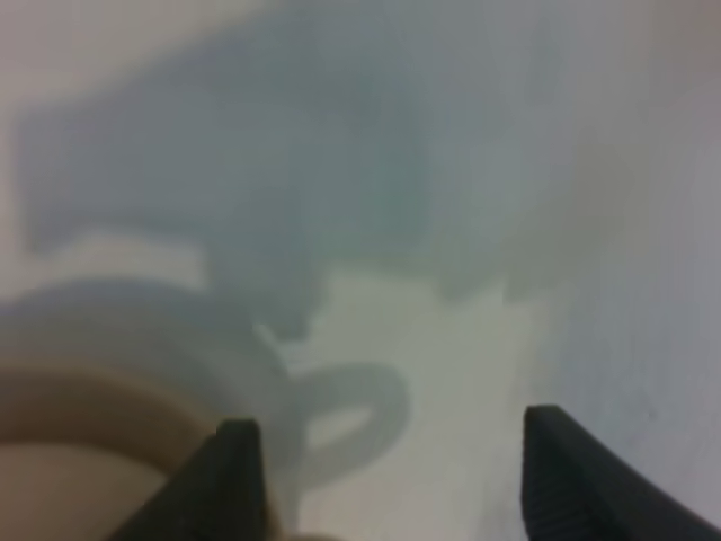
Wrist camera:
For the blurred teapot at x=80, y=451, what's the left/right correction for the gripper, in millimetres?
Probably 69 mm to the left.
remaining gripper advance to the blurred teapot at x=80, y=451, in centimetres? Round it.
About 3 cm along the axis.
